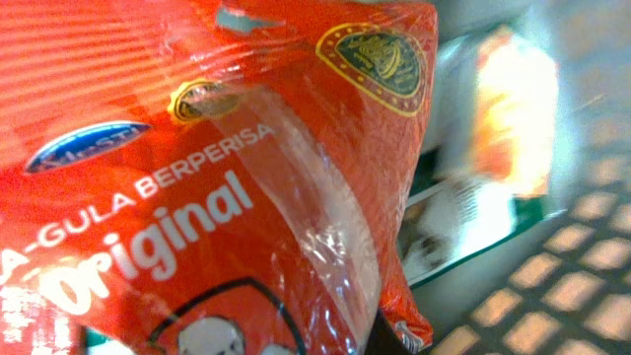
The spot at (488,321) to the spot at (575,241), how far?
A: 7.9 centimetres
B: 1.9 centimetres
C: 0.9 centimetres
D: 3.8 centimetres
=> A
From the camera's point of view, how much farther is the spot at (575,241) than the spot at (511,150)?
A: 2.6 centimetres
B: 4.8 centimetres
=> B
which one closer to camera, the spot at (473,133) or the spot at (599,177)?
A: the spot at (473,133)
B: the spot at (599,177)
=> A
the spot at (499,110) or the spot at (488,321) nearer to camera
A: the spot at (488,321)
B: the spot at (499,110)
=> B
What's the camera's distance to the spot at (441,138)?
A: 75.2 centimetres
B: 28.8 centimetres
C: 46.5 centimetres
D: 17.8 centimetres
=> D
